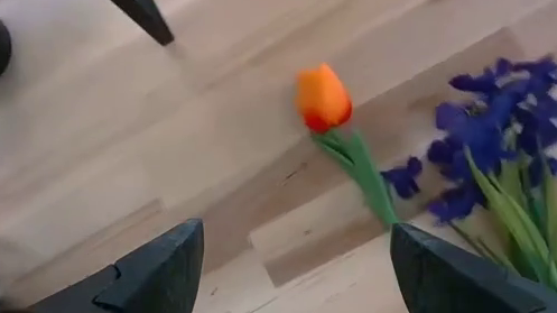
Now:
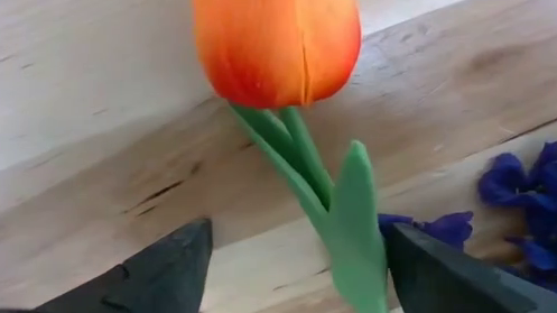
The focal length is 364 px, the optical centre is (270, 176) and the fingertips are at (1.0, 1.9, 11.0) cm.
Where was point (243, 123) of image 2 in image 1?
[318, 142]
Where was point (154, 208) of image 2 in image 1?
[287, 183]
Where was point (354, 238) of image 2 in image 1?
[366, 171]
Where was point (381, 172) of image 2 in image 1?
[378, 155]
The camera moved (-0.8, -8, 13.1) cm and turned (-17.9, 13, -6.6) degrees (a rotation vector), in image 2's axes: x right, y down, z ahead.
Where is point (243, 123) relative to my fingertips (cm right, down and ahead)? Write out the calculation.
Match in image 1: (318, 142)
Lens distortion: small
With the camera's turn undone = (318, 142) rotated by (17.9, -13, 6.6) degrees = (246, 21)
Parallax in y = 21 - 123 = -102 px
Pixels from centre = 21 - 176 = -155 px
Depth = (focal length · move down - pixels from centre · move ahead) / parallax = (364 · (-8) - (-155) · 13.1) / (-102) = (-2912 - (-2030.5)) / (-102) = -881.5 / (-102) = 8.6 cm
Right of the camera = (x - centre x) · depth / focal length = (243 - 270) · 8.6 / 364 = -0.6 cm
Down from the camera = (y - centre y) · depth / focal length = (123 - 176) · 8.6 / 364 = -1.3 cm
From the fingertips = (right, down, depth) - fingertips = (-0.6, -1.3, 8.6) - (1.0, 1.9, 11.0) = (-1.6, -3.2, -2.4) cm
Is that point where the fingertips would close? no
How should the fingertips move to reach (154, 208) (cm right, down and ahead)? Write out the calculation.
Match in image 1: (287, 183)
Lens distortion: small
With the camera's turn undone = (287, 183) rotated by (17.9, -13, 6.6) degrees = (208, 62)
Parallax in y = 62 - 208 = -146 px
Pixels from centre = 62 - 176 = -114 px
Depth = (focal length · move down - pixels from centre · move ahead) / parallax = (364 · (-8) - (-114) · 13.1) / (-146) = (-2912 - (-1493.4)) / (-146) = -1418.6 / (-146) = 9.7 cm
Right of the camera = (x - centre x) · depth / focal length = (154 - 270) · 9.7 / 364 = -3.1 cm
Down from the camera = (y - centre y) · depth / focal length = (208 - 176) · 9.7 / 364 = 0.9 cm
From the fingertips = (right, down, depth) - fingertips = (-3.1, 0.9, 9.7) - (1.0, 1.9, 11.0) = (-4.1, -1.0, -1.3) cm
Is that point where the fingertips would close? maybe
